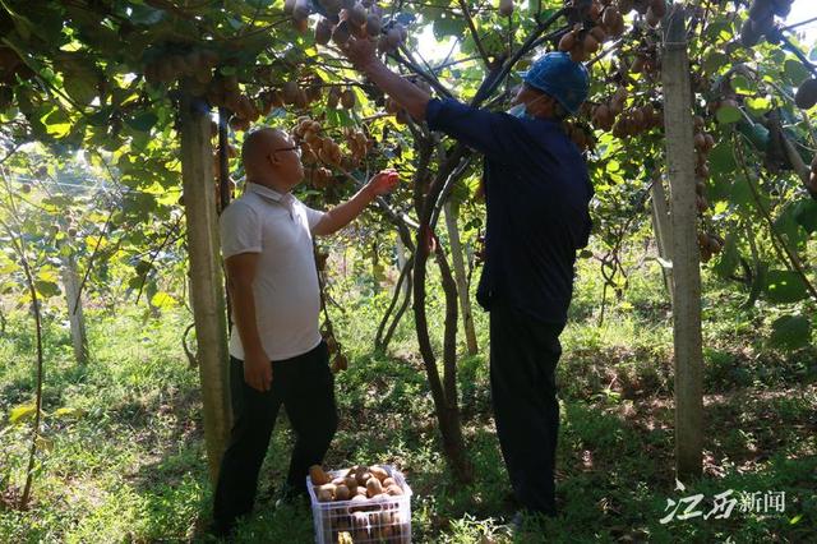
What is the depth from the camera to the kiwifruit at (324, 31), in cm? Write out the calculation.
Opposite edges: (324, 18), (321, 44)
Real span across the line of sight ≈ 8.0 cm
Span in the image = √((324 - 321)² + (44 - 18)²) = 26 px
Focal length ≈ 720 px
Distance = focal length · real span / span in the image = 720 · 8.0 / 26 = 221.5 cm
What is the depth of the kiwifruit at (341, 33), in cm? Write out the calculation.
Opposite edges: (341, 21), (341, 46)
Real span across the line of sight ≈ 7.2 cm
Span in the image = 46 - 21 = 25 px
Distance = focal length · real span / span in the image = 720 · 7.2 / 25 = 207.4 cm
